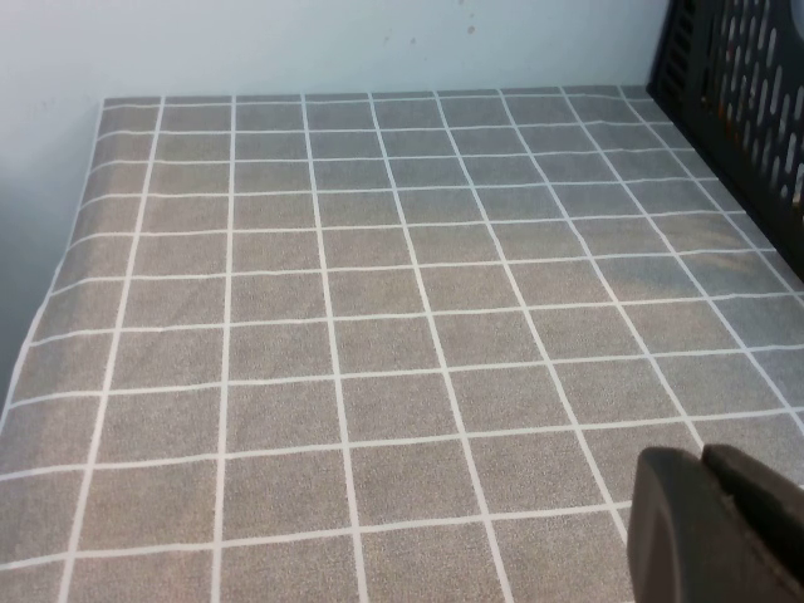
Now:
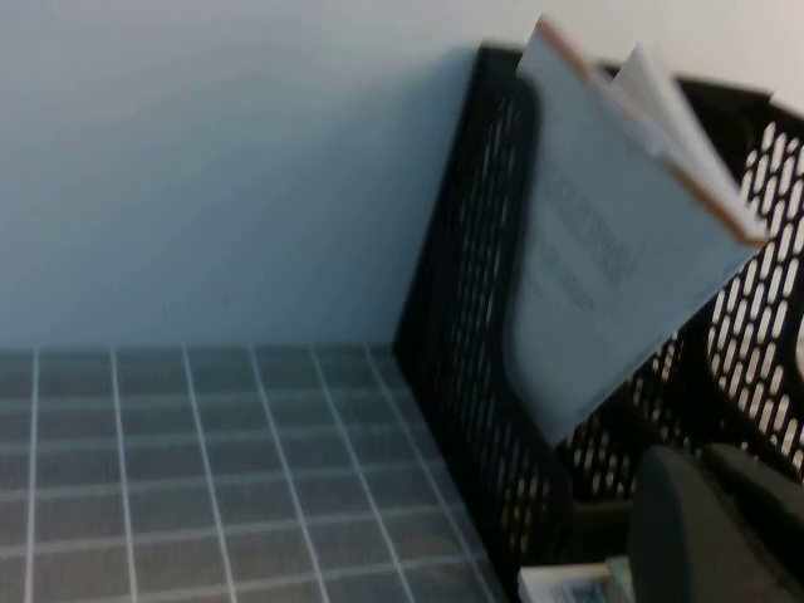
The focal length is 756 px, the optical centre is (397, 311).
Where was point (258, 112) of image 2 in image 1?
out of view
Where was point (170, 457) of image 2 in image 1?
[431, 171]
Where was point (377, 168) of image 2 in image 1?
out of view
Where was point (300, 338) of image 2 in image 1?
[548, 80]
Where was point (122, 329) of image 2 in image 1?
[375, 72]
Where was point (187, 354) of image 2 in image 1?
[438, 95]
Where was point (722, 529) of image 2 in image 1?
on the gripper
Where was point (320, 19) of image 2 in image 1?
out of view
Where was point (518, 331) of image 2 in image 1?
out of view
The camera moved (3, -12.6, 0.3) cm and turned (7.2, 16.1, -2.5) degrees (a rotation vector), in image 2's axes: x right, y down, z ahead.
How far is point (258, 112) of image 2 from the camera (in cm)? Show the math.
Match in image 1: out of view, so can't triangulate
Estimated depth ≈ 49.4 cm
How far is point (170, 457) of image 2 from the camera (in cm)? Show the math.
Match in image 1: (431, 171)
Lens distortion: small
Without the rotation = (431, 171) rotated by (-7.2, -16.1, 2.5) degrees = (220, 263)
Parallax in y = 263 - 457 = -194 px
Pixels from centre = 263 - 311 = -48 px
Depth = (focal length × move down - pixels from centre × move ahead) / parallax = (756 × (-12.6) - (-48) × 0.3) / (-194) = (-9525.6 - (-14.4)) / (-194) = -9511.2 / (-194) = 49.0 cm
